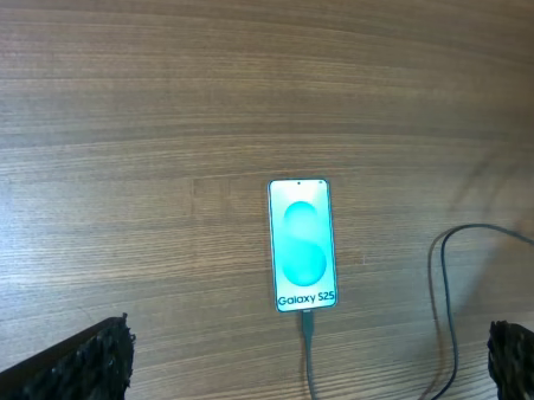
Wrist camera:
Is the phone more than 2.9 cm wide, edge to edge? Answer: Yes.
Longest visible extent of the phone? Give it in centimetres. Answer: Roughly 14.4 cm.
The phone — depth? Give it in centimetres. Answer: Roughly 43.6 cm.
